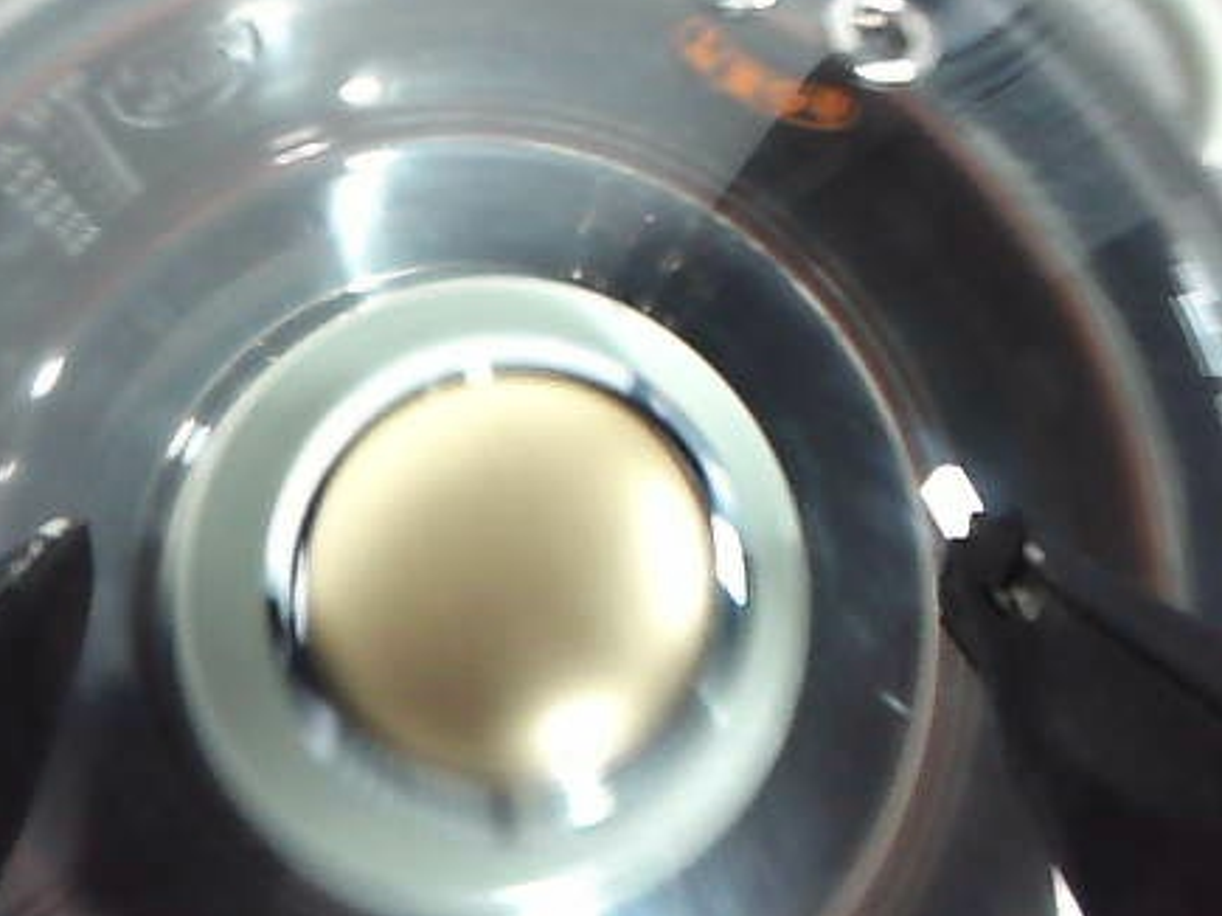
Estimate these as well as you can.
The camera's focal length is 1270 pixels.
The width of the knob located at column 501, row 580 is 0.04 m.
